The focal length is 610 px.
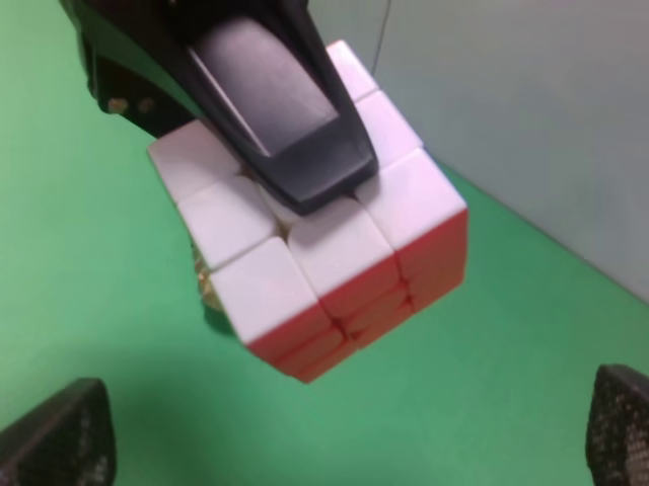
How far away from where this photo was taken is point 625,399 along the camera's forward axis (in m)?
0.109

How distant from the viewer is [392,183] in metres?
0.160

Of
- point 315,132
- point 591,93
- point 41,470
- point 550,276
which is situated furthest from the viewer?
point 550,276

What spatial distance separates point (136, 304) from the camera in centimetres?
40.3

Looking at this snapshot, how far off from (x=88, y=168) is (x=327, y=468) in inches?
11.29

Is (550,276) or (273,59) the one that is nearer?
(273,59)

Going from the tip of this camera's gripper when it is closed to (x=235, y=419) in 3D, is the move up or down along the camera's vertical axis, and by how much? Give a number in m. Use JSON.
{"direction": "down", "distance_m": 0.072}

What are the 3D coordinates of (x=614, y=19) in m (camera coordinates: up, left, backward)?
(0.149, -0.191, -0.403)

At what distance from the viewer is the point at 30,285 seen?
396mm

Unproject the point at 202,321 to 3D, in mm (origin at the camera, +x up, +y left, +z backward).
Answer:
(-49, 79, -404)

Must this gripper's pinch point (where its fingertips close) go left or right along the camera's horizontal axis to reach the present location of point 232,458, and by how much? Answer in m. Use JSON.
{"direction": "left", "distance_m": 0.056}

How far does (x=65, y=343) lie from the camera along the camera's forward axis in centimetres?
37.5

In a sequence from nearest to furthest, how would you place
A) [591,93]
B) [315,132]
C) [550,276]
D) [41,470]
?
[41,470]
[315,132]
[591,93]
[550,276]

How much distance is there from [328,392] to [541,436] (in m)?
0.142

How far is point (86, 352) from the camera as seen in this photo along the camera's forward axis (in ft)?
1.226

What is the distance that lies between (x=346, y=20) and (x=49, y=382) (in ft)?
1.278

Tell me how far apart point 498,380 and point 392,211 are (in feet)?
0.998

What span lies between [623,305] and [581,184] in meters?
0.103

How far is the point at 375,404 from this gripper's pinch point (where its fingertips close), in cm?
28.3

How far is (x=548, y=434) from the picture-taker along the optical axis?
15.88 inches

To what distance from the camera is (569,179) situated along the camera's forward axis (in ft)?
1.620

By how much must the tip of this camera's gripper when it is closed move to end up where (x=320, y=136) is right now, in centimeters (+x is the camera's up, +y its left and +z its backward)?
(5.8, 0.5, -3.1)

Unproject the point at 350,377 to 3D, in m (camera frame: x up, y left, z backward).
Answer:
(-0.086, -0.018, -0.401)

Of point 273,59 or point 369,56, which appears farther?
point 369,56

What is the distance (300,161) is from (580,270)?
430 millimetres

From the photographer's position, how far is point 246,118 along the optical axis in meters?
0.148

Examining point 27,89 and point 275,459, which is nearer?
point 275,459
